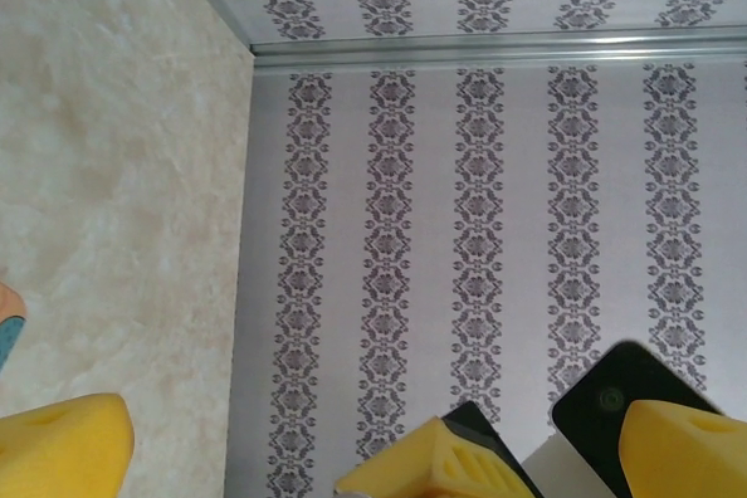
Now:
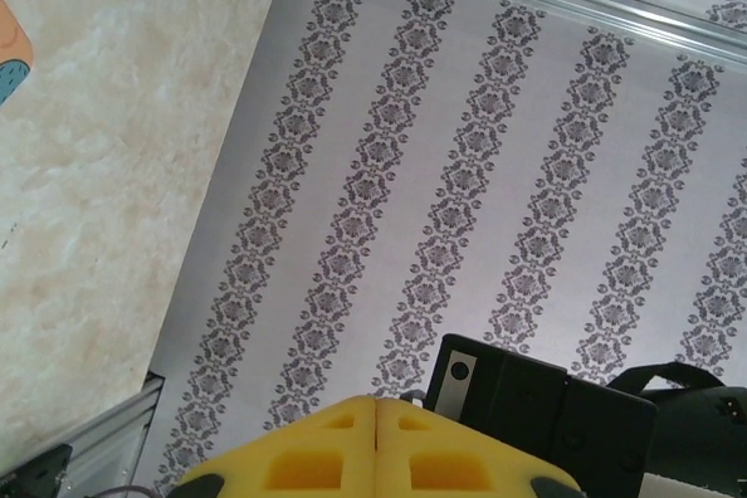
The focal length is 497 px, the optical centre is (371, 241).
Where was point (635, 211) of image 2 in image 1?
[659, 226]
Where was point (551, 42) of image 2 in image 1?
[517, 92]
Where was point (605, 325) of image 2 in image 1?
[670, 350]
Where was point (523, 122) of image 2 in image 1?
[516, 174]
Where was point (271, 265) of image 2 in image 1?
[315, 385]
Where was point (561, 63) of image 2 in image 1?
[534, 108]
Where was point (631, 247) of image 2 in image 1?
[668, 262]
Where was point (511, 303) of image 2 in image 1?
[565, 355]
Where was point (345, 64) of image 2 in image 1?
[331, 173]
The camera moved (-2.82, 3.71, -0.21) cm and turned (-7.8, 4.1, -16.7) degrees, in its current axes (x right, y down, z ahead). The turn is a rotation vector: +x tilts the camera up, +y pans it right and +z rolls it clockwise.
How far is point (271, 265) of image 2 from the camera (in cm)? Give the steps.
Same point in image 1: (315, 385)
Lens distortion: small
Without the rotation = (315, 385) rotated by (7.8, -4.1, 16.7) degrees = (252, 290)
Parallax in y = 290 - 265 = 25 px
Pixels from centre = 290 - 241 = 49 px
Depth = (focal length · move down - pixels from centre · move ahead) / parallax = (497 · 3.71 - 49 · (-0.21)) / 25 = (1843.87 - (-10.29)) / 25 = 1854.16 / 25 = 74.2 cm
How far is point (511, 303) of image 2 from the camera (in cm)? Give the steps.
Same point in image 1: (565, 355)
Lens distortion: small
Without the rotation = (565, 355) rotated by (7.8, -4.1, 16.7) degrees = (492, 328)
Parallax in y = 328 - 303 = 25 px
Pixels from centre = 328 - 241 = 87 px
Depth = (focal length · move down - pixels from centre · move ahead) / parallax = (497 · 3.71 - 87 · (-0.21)) / 25 = (1843.87 - (-18.27)) / 25 = 1862.14 / 25 = 74.5 cm
